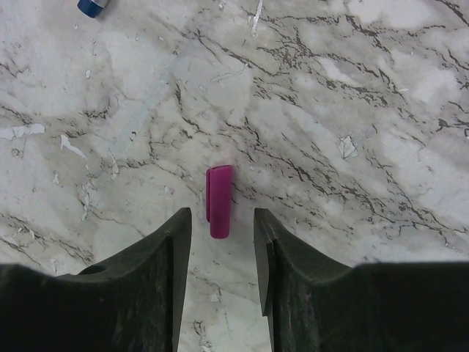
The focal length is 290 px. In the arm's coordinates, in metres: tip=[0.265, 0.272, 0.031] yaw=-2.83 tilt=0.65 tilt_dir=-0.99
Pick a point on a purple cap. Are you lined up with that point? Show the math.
Purple cap: pixel (220, 202)
Where the gripper would land if lowered vertically: (225, 208)
Offset right in the image: about -0.002 m
Offset up in the image: about 0.004 m
Image right, in the arm's axes = (cos(yaw), sin(yaw)) = (cos(-2.83), sin(-2.83)) = (-0.952, -0.307)
Image up, in the arm's axes = (-sin(yaw), cos(yaw)) = (0.307, -0.952)
Move = offset right * image right + offset up * image up = -0.002 * (-0.952, -0.307) + 0.004 * (0.307, -0.952) = (0.003, -0.003) m
Goal = tip + move = (0.265, 0.272) + (0.003, -0.003) = (0.268, 0.269) m
Length of the move = sqrt(0.003^2 + (-0.003)^2) = 0.004 m
Lined up (within 0.02 m)? 0.004 < 0.02, so yes
